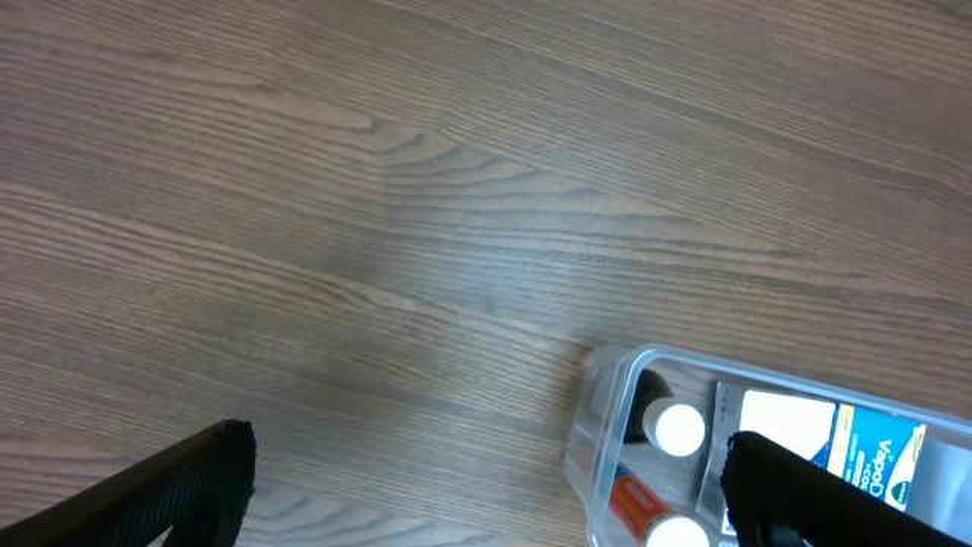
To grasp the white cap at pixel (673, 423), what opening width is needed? approximately 3.5cm
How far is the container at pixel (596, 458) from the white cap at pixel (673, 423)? approximately 5.2cm
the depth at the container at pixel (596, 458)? approximately 29.8cm
